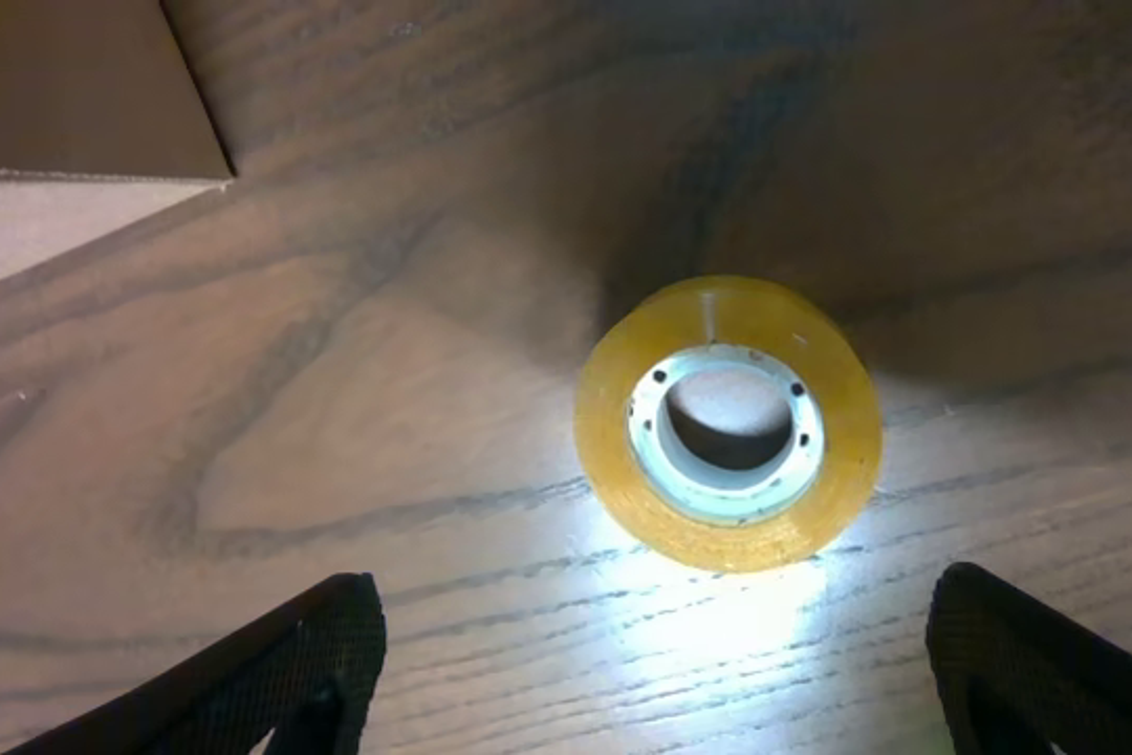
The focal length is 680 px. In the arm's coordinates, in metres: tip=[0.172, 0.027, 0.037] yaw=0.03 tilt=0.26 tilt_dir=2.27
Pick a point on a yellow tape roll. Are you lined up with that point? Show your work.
Yellow tape roll: pixel (728, 420)
Going straight down, the gripper lands at: (679, 520)
Error right in the picture ≈ 0.007 m
Error up in the picture ≈ 0.014 m
Picture right, in the arm's axes = (cos(yaw), sin(yaw)) = (cos(0.03), sin(0.03)) = (1.000, 0.030)
Picture up, in the arm's axes = (-sin(yaw), cos(yaw)) = (-0.030, 1.000)
Move = error right · picture right + error up · picture up = 0.007 · (1.000, 0.030) + 0.014 · (-0.030, 1.000) = (0.007, 0.014) m
New position = tip + move = (0.172, 0.027) + (0.007, 0.014) = (0.179, 0.041) m
Length of the move = √(0.007² + 0.014²) = 0.016 m
Lined up (within 0.02 m)? 0.016 < 0.02, so yes
